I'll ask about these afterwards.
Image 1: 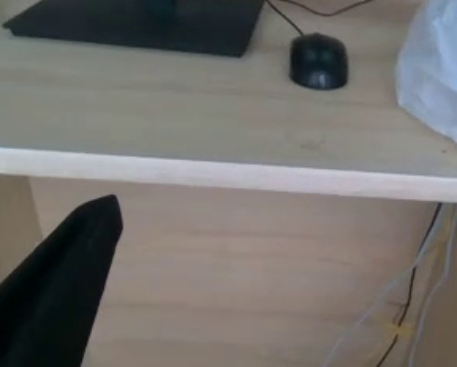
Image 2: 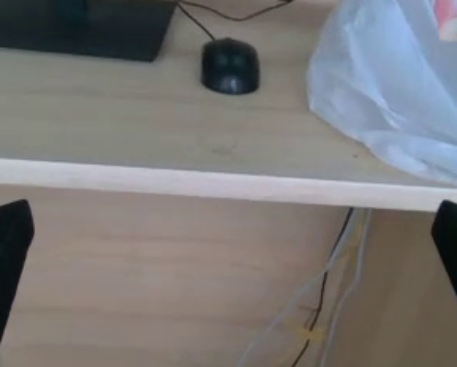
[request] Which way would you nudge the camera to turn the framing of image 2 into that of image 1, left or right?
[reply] left
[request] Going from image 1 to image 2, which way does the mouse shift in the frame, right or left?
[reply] left
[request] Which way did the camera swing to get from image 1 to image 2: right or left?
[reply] right
